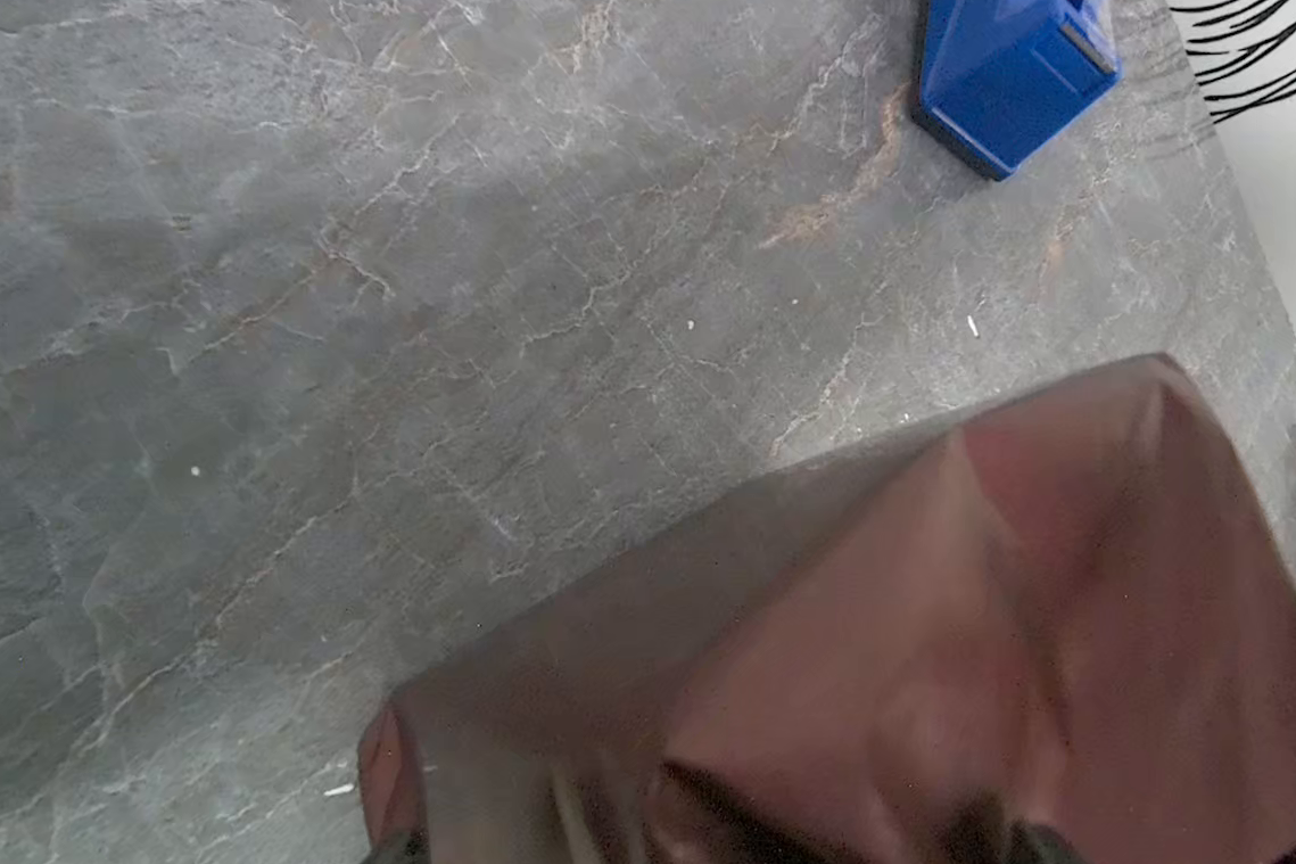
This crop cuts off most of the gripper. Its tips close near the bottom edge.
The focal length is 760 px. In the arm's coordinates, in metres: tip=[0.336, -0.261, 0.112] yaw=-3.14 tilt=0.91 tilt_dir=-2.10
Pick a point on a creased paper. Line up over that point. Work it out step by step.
Creased paper: pixel (935, 677)
Where the gripper would land: (721, 853)
Gap right in the image ≈ 0.021 m
Gap up in the image ≈ 0.019 m
Image right, in the arm's axes = (cos(yaw), sin(yaw)) = (cos(-3.14), sin(-3.14)) = (-1.000, -0.002)
Image up, in the arm's axes = (-sin(yaw), cos(yaw)) = (0.002, -1.000)
Move = gap right * image right + gap up * image up = 0.021 * (-1.000, -0.002) + 0.019 * (0.002, -1.000) = (-0.021, -0.019) m
Target = tip + move = (0.336, -0.261) + (-0.021, -0.019) = (0.315, -0.280) m
Length of the move = sqrt((-0.021)^2 + (-0.019)^2) = 0.028 m
Lined up already (within 0.02 m)? 0.028 >= 0.02, so no
